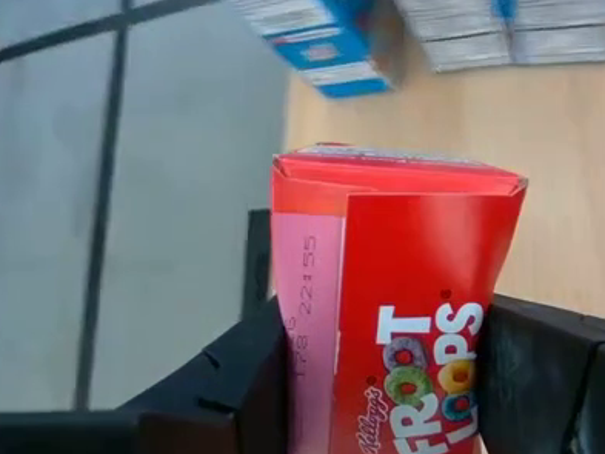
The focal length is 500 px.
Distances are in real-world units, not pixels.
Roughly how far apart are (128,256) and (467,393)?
5.716 feet

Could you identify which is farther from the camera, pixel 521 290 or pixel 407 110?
pixel 407 110

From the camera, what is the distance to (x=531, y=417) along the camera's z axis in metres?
0.066

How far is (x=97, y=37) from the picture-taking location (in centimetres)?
201.2

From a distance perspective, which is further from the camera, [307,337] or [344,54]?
[344,54]

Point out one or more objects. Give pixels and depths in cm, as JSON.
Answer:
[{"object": "red cereal box", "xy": [397, 314], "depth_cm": 8.1}]

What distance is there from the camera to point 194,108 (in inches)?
66.64

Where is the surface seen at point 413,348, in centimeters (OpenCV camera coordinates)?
(1.8, 2.0, 8.2)

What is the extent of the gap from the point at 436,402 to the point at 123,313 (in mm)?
1725

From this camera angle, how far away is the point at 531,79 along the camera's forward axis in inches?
9.48

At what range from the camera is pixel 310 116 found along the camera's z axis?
29.6cm

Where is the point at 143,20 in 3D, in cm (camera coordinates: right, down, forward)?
(-59.6, -77.8, 189.9)

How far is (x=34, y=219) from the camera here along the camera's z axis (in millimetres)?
1993

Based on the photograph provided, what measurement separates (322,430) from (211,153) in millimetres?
1587

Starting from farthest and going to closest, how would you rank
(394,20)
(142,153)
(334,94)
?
(142,153), (334,94), (394,20)

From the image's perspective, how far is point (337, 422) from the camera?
0.083 m

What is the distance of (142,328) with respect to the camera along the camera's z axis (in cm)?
162.7

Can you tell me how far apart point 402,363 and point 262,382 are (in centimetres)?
2.6
